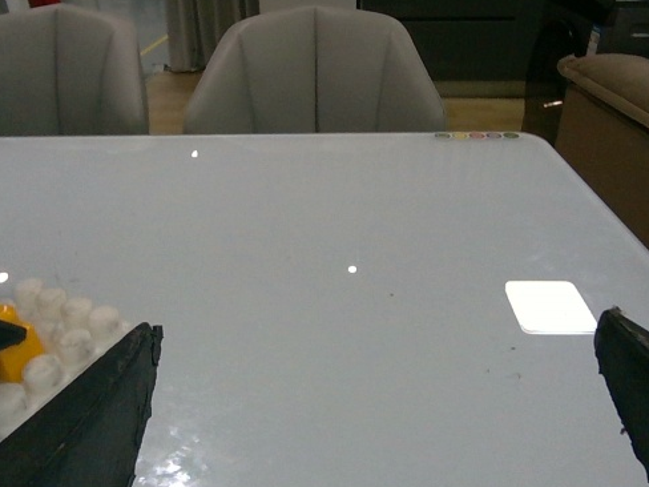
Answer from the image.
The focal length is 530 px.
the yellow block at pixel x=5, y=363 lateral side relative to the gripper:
Left.
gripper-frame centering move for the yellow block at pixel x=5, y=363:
Left: 234 millimetres / down: 222 millimetres.
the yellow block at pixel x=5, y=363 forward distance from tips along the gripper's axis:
201 millimetres.
